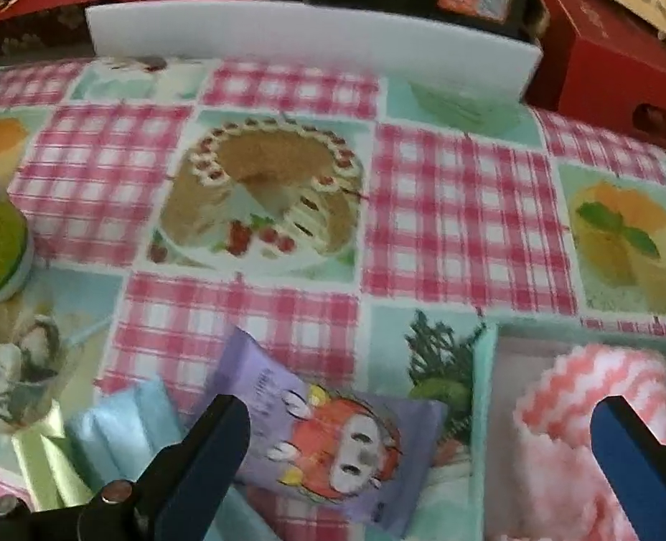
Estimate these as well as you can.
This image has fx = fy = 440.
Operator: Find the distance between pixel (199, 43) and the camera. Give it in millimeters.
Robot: 332 millimeters
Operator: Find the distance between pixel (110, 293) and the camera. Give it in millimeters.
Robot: 213 millimeters
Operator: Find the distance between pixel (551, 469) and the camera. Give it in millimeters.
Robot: 154 millimeters
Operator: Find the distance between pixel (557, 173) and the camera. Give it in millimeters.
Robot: 268 millimeters
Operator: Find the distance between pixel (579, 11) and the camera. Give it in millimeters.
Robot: 352 millimeters
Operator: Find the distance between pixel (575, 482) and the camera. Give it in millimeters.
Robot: 149 millimeters
